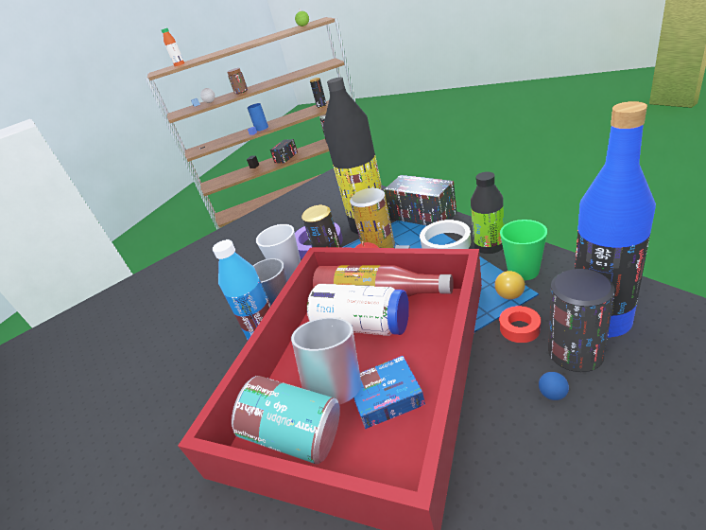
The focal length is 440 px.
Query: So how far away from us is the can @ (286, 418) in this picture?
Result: It's about 485mm away.
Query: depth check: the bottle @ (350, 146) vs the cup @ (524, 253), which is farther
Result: Looks like the bottle.
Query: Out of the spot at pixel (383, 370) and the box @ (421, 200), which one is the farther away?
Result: I'd go with the box @ (421, 200).
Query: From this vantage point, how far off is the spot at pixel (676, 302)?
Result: Close to 620mm.
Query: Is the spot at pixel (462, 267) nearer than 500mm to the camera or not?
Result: no
